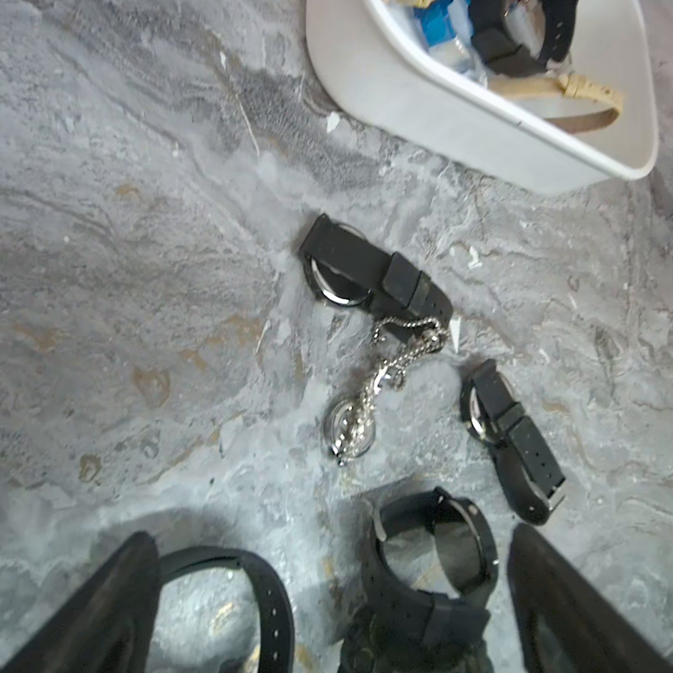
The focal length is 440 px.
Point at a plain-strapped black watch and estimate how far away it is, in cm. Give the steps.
Pixel: (531, 477)
Edge pixels: (491, 454), (537, 429)
Size in the image = √((537 - 491)² + (454 - 429)²) = 52 px
Physical size ≈ 2.9 cm
Depth = focal length × physical size / size in the image = 440 × 2.9 / 52 = 24.5 cm
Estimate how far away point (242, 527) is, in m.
0.181
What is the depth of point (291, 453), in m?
0.197
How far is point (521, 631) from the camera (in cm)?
9.0
